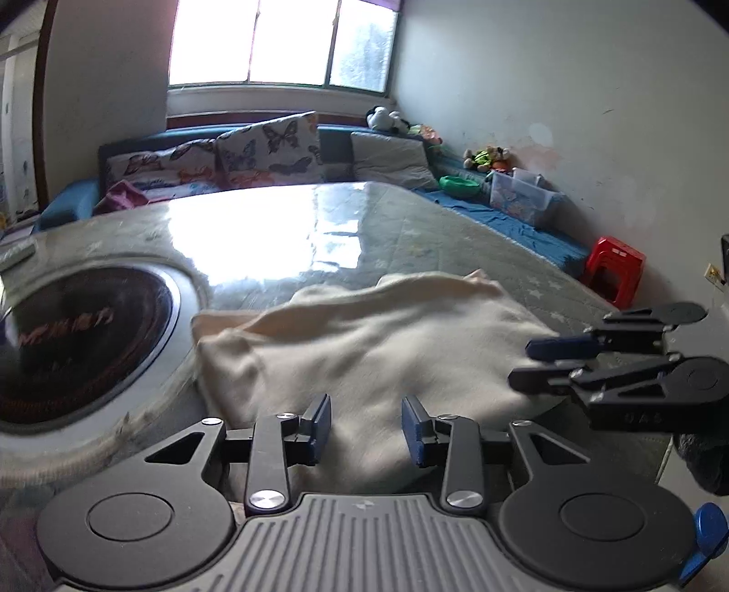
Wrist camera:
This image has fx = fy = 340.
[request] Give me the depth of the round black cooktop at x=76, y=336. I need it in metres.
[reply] 0.21
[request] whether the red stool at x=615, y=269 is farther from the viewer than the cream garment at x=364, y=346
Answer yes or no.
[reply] Yes.
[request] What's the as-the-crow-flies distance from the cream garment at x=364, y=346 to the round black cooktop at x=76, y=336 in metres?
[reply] 0.24
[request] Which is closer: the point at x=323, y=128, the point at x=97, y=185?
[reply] point at x=97, y=185
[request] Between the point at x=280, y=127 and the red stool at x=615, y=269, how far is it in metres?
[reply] 1.97
